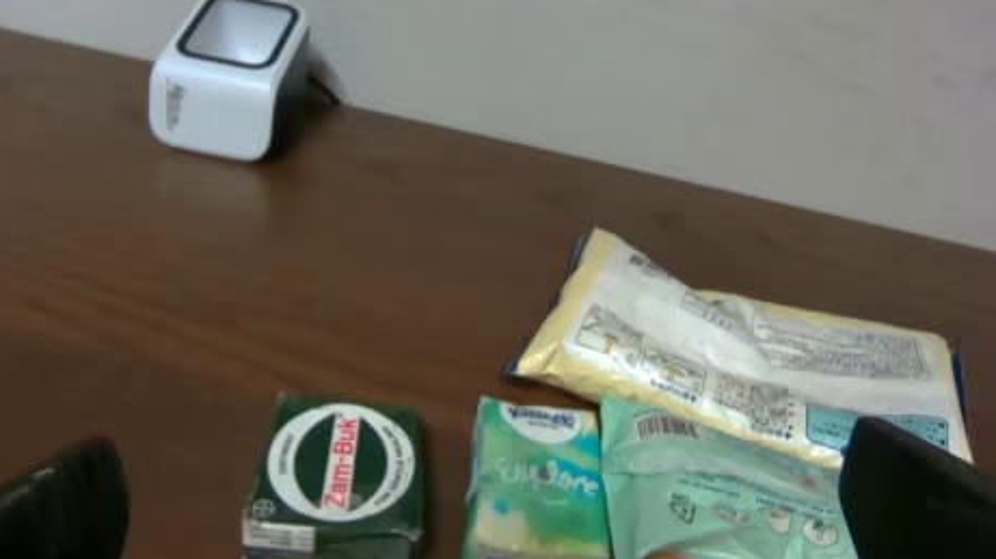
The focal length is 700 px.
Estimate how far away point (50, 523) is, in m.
0.077
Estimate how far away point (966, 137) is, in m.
0.559
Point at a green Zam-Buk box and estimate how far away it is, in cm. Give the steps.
Location: (335, 503)
Edge pixels: (257, 479), (421, 488)
Span in pixels = √((421 - 257)² + (488 - 479)²) = 164 px
Physical span ≈ 5.9 cm
Distance = focal length × physical span / span in pixels = 700 × 5.9 / 164 = 25.2 cm
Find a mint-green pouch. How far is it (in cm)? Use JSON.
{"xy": [716, 499], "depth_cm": 24.3}
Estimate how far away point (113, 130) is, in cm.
51.1
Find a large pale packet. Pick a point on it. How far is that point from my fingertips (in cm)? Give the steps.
Where the fingertips would meet: at (469, 496), depth ≈ 9.5 cm
Large pale packet: at (768, 370), depth ≈ 34.6 cm
Ahead = object depth - fingertip depth = 34.6 - 9.5 = 25.1 cm
Right of the fingertips ≈ 14.7 cm
Down from the fingertips ≈ 3.0 cm
Distance = √(ahead² + right² + down²) = √(25.1² + 14.7² + 3.0²) = 29.2 cm
